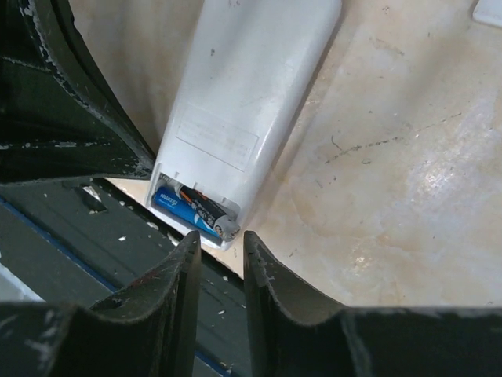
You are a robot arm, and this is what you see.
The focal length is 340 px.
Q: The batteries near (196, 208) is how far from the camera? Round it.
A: Approximately 17 centimetres.
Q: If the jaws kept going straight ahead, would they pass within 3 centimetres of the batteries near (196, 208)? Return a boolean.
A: True
